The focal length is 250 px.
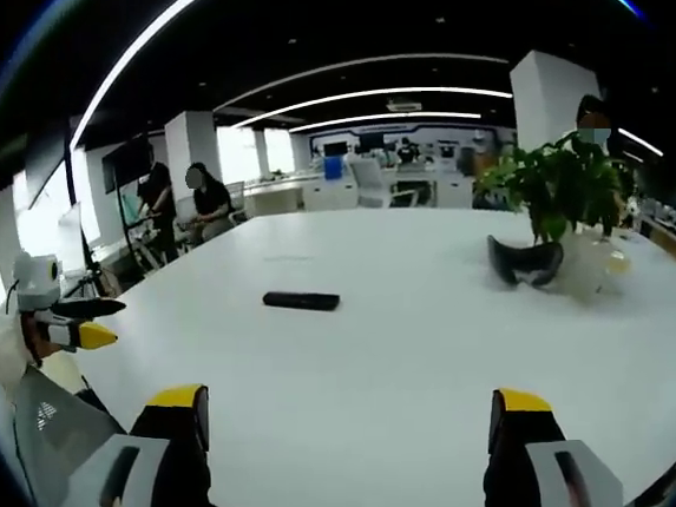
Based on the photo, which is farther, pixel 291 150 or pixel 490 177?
pixel 291 150

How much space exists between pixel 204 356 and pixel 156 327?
0.20 m

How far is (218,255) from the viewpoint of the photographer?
2.643 ft

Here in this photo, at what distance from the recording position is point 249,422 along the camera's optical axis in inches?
8.61

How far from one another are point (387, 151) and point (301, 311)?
4772 mm

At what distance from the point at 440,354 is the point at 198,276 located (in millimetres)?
651

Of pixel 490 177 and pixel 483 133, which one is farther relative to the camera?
pixel 483 133

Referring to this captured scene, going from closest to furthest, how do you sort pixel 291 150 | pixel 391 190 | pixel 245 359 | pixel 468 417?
1. pixel 468 417
2. pixel 245 359
3. pixel 391 190
4. pixel 291 150

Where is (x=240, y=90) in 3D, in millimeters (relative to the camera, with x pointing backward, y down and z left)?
(-3050, -2562, 1527)

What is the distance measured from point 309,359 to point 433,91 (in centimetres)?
524.6

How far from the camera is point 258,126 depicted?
4.88 meters

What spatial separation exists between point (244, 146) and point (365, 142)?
8.304 feet

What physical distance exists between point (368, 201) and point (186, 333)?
6.359 ft

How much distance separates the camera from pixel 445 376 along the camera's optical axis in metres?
0.25

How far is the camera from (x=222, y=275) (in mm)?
630

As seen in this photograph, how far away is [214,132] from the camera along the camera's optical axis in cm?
340.9

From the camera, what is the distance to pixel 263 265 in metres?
0.65

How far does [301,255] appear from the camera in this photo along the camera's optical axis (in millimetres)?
686

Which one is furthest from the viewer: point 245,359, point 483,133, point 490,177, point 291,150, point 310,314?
point 291,150

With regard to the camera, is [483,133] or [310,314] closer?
[310,314]

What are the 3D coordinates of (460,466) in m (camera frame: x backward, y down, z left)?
(-0.141, 0.190, -0.110)

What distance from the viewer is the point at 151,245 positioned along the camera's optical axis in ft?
5.94

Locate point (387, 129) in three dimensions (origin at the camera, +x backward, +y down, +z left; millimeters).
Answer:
(-4899, -2742, -1050)
